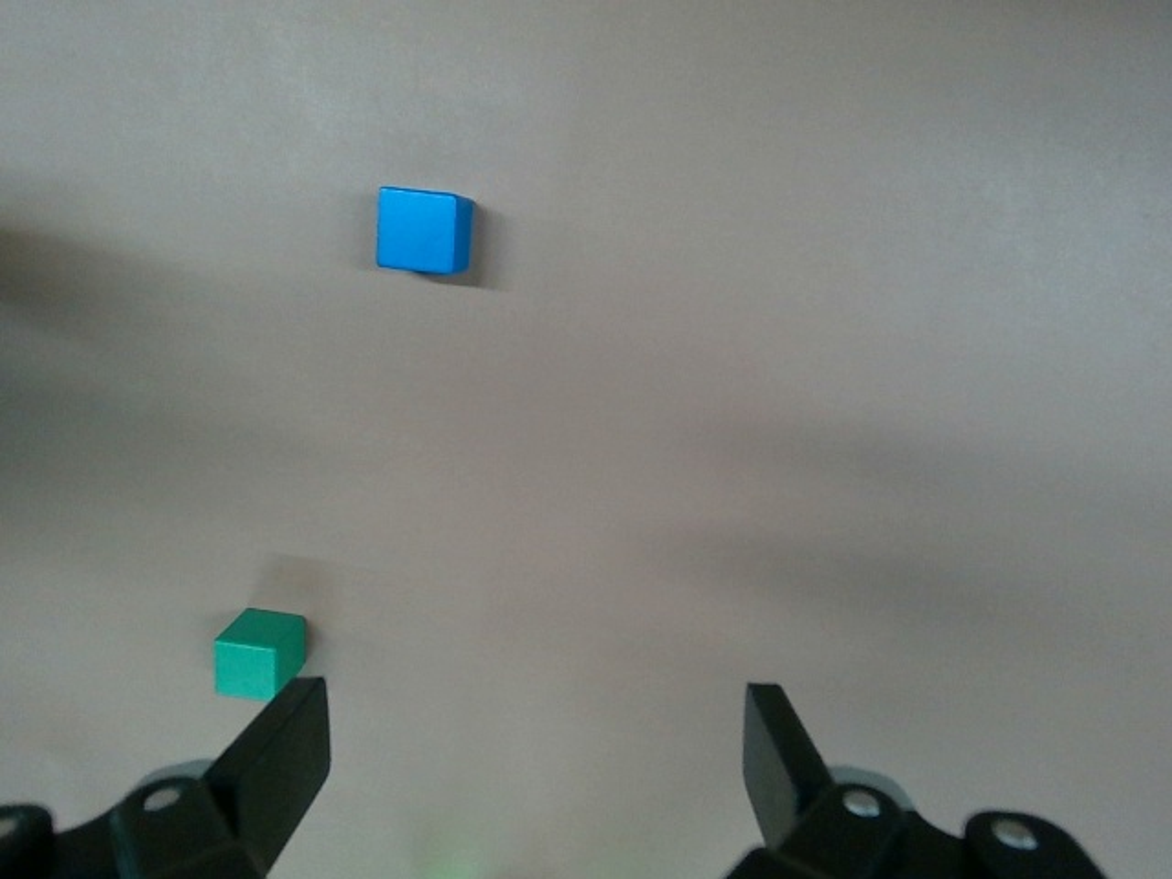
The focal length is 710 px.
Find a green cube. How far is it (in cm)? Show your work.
Pixel: (262, 645)
Edges: (215, 653), (304, 653)
Size in pixels = 304 - 215 = 89 px
Physical size ≈ 6.6 cm
Depth = focal length * physical size / size in pixels = 710 * 6.6 / 89 = 52.7 cm
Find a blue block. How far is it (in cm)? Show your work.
Pixel: (425, 227)
Edges: (378, 227), (471, 235)
Size in pixels = sqrt((471 - 378)^2 + (235 - 227)^2) = 93 px
Physical size ≈ 5.9 cm
Depth = focal length * physical size / size in pixels = 710 * 5.9 / 93 = 45.0 cm
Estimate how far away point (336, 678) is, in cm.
59.2
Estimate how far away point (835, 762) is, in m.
0.593
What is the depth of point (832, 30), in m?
0.442
